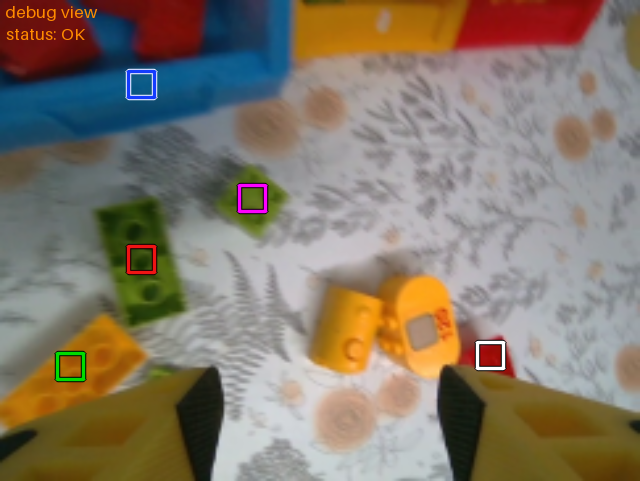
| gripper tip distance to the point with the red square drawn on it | 147 mm |
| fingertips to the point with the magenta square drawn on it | 147 mm |
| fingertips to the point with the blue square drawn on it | 85 mm to the left, 59 mm up, 119 mm forward |
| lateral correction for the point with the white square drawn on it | Right |
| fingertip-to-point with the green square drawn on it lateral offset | 126 mm to the left |
